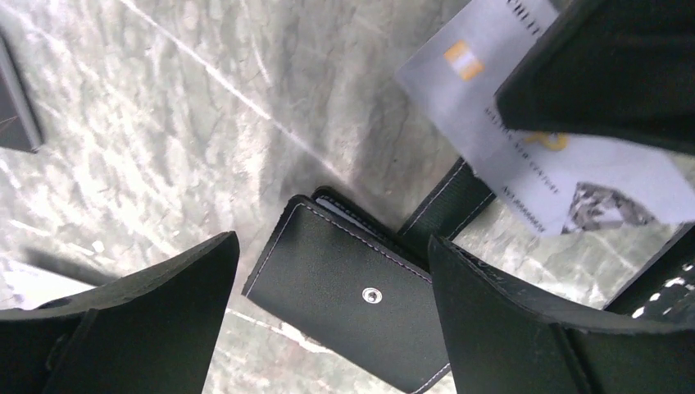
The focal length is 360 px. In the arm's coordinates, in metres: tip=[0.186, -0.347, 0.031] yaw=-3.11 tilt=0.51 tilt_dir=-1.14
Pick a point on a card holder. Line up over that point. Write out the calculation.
Card holder: at (331, 281)
Going straight down, the gripper lands at: (332, 240)
Offset right in the picture ≈ -0.001 m
Offset up in the picture ≈ -0.022 m
Picture right, in the arm's axes = (cos(yaw), sin(yaw)) = (cos(-3.11), sin(-3.11)) = (-1.000, -0.032)
Picture up, in the arm's axes = (-sin(yaw), cos(yaw)) = (0.032, -1.000)
Move = offset right × picture right + offset up × picture up = -0.001 × (-1.000, -0.032) + (-0.022) × (0.032, -1.000) = (0.000, 0.022) m
New position = tip + move = (0.186, -0.347) + (0.000, 0.022) = (0.186, -0.325) m
Distance to move = √(0.000² + 0.022²) = 0.022 m
Lined up already (within 0.02 m)? 0.022 ≥ 0.02, so no
